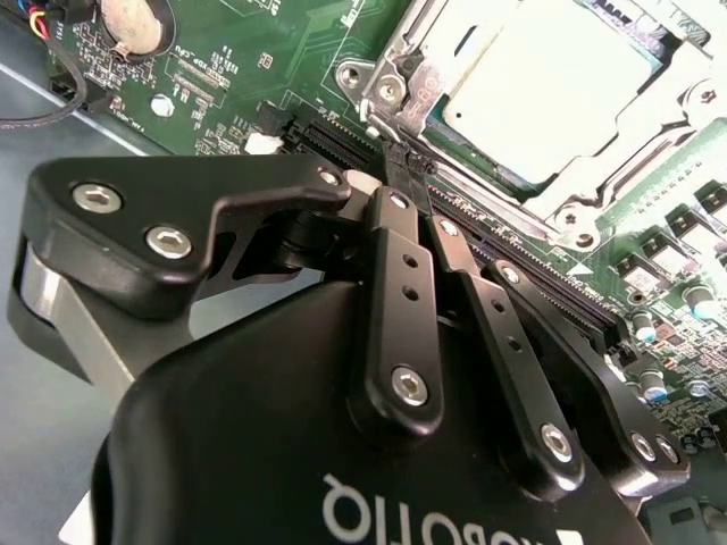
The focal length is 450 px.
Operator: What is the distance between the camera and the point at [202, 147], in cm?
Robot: 16.6
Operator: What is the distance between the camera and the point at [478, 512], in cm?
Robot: 6.5
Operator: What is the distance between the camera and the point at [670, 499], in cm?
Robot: 17.2
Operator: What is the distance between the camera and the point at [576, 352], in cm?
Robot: 11.0
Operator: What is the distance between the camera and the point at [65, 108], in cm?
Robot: 14.5
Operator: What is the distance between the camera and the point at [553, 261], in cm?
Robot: 16.1
